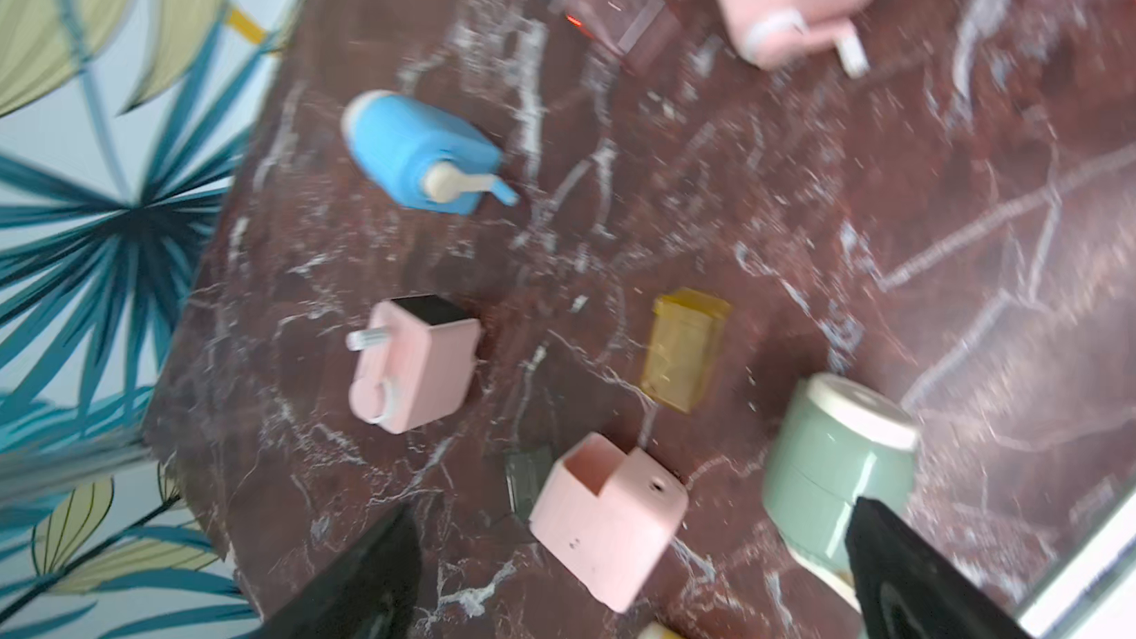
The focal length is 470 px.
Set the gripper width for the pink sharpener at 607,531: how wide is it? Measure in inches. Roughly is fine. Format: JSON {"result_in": 3}
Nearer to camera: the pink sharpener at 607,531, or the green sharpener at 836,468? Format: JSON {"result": "green sharpener"}
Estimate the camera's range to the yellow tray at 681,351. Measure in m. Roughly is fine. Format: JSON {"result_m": 0.27}
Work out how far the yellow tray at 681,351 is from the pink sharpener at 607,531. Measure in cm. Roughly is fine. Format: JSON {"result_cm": 11}
